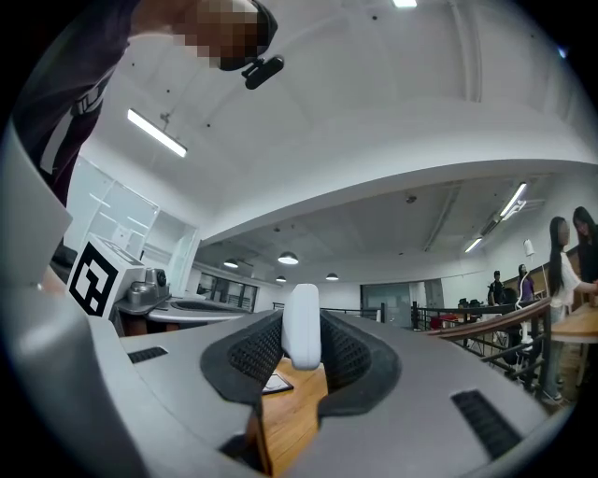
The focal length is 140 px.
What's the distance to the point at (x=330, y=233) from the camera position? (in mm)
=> about 5506mm
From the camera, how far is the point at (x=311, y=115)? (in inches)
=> about 89.5in
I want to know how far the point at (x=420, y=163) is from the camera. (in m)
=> about 1.123m
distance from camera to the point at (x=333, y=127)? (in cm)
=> about 229.5cm
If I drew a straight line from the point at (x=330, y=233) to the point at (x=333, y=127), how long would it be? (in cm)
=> about 378.0cm
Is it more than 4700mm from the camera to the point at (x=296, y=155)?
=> no
